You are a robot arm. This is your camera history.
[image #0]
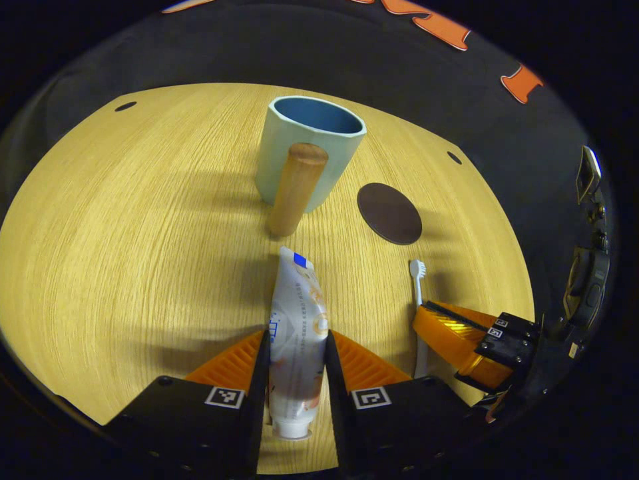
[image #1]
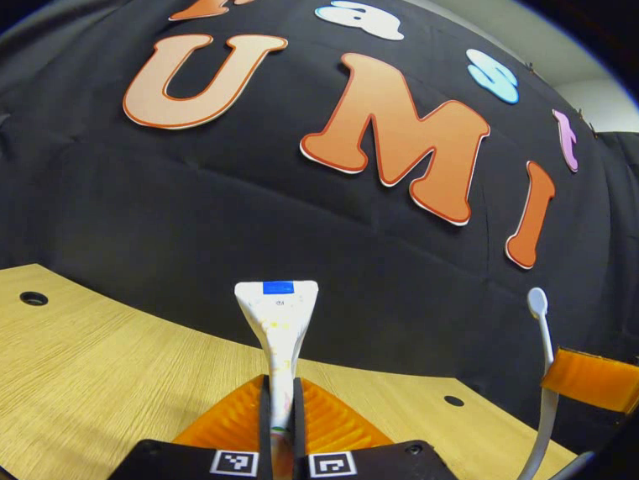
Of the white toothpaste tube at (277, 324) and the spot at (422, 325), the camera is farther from the spot at (422, 325).
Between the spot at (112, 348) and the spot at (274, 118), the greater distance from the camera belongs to the spot at (274, 118).
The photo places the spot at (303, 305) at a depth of 14cm.
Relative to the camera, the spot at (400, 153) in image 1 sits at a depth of 53cm.
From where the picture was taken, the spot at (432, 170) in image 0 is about 36cm away.
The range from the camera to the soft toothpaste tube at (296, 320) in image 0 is 13cm.
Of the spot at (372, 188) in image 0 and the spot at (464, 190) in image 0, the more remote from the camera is the spot at (464, 190) in image 0.
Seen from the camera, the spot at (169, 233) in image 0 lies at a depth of 15cm.
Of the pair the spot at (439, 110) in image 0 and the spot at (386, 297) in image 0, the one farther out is the spot at (439, 110) in image 0.
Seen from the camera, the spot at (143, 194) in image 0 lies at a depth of 16cm.
